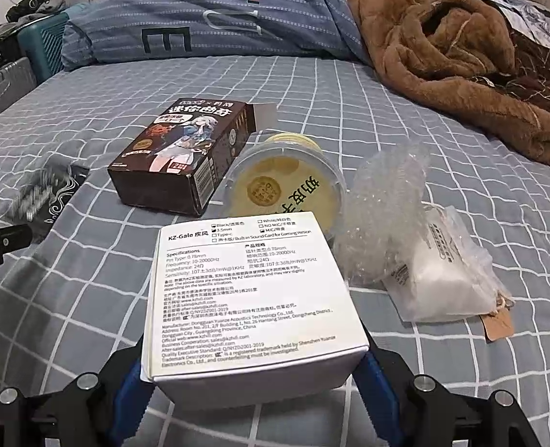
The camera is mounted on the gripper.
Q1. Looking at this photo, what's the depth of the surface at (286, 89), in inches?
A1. 20.6 in

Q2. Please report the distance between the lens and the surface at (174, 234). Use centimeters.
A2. 12.0 cm

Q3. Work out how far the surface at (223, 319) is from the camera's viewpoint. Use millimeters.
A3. 91 mm

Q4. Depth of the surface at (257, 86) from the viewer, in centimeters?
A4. 53.1 cm

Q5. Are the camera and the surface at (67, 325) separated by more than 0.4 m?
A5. no

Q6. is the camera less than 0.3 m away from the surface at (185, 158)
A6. yes

